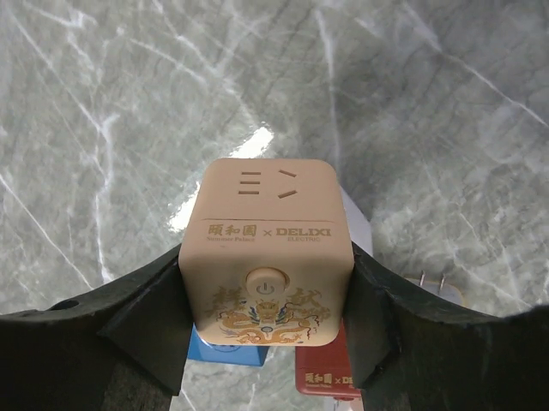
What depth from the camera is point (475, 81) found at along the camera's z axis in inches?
7.31

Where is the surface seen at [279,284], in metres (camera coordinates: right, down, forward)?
(-0.001, 0.025, 0.106)

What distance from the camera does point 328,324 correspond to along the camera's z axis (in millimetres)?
121

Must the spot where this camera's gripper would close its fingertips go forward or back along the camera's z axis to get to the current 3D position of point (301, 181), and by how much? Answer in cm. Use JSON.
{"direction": "back", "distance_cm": 1.9}

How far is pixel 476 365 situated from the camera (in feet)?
0.149

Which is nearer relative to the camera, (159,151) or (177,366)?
(177,366)

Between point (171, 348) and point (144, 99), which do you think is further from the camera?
point (144, 99)

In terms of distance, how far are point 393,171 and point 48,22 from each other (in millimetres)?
250

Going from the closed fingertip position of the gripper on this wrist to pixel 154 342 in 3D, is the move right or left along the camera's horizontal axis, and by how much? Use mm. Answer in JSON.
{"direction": "left", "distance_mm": 30}

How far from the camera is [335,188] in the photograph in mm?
131

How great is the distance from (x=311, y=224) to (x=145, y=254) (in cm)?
21.6

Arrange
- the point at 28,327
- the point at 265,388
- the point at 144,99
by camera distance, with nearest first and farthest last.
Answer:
the point at 28,327
the point at 144,99
the point at 265,388

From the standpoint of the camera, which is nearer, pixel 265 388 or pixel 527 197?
pixel 527 197

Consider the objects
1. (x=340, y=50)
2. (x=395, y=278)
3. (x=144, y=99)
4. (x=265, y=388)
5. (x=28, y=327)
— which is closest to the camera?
(x=28, y=327)

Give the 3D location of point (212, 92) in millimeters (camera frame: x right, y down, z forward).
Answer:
(-45, -73, 220)

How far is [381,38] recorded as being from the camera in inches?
7.38

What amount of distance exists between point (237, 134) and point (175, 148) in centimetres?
4.8

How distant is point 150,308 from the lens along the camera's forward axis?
91 millimetres

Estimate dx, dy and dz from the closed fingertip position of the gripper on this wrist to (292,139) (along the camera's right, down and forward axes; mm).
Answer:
(13, -60, 71)

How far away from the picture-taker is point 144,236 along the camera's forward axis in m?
0.277

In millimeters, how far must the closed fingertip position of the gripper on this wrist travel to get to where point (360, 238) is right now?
92

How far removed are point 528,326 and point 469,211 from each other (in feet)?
0.658

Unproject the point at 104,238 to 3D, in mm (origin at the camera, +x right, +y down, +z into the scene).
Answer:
(-152, 30, 288)

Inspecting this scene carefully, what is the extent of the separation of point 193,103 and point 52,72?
10.9cm

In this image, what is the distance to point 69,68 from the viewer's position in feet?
0.770

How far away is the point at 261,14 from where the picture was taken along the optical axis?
0.196 meters
